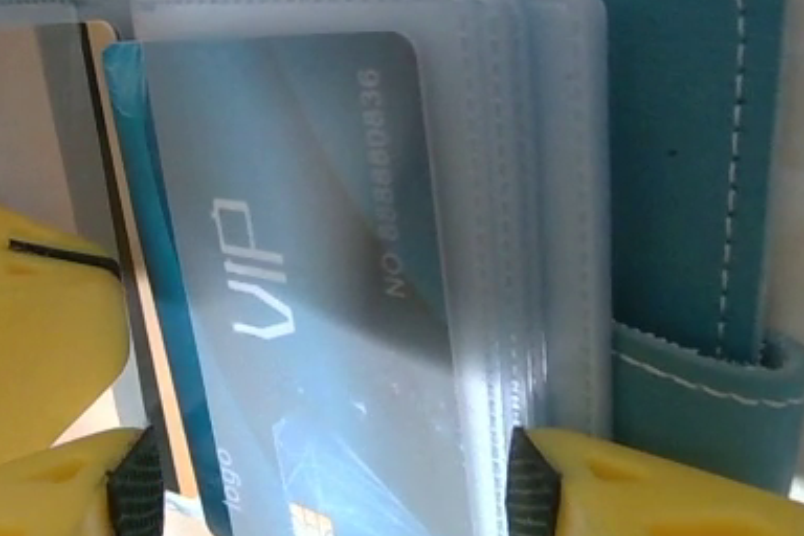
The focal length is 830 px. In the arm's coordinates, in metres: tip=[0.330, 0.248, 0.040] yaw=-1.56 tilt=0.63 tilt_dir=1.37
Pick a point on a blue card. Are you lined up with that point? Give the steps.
Blue card: pixel (289, 256)
Spot straight below the gripper: (398, 408)
Gap right in the picture ≈ -0.018 m
Gap up in the picture ≈ 0.016 m
Picture right, in the arm's axes = (cos(yaw), sin(yaw)) = (cos(-1.56), sin(-1.56)) = (0.011, -1.000)
Picture up, in the arm's axes = (-sin(yaw), cos(yaw)) = (1.000, 0.011)
Move = gap right · picture right + gap up · picture up = -0.018 · (0.011, -1.000) + 0.016 · (1.000, 0.011) = (0.016, 0.018) m
New position = tip + move = (0.330, 0.248) + (0.016, 0.018) = (0.346, 0.266) m
Distance to move = √(0.016² + 0.018²) = 0.024 m
Lined up (within 0.02 m)? 0.024 ≥ 0.02, so no
